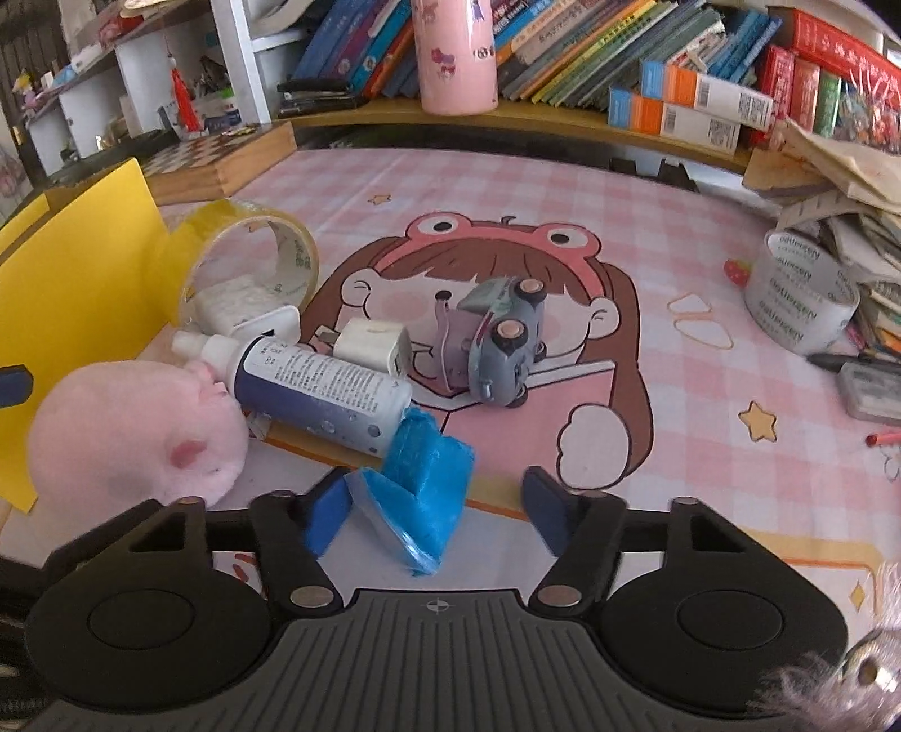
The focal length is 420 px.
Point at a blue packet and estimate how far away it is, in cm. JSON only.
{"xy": [423, 485], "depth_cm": 13.3}
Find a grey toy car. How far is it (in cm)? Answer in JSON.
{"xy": [502, 344], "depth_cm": 15.9}
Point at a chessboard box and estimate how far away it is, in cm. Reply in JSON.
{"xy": [220, 155], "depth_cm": 37.7}
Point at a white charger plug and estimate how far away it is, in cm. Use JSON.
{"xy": [372, 347], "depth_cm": 18.2}
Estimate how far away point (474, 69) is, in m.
0.34
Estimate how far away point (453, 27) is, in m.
0.30
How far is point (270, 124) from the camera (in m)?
0.44
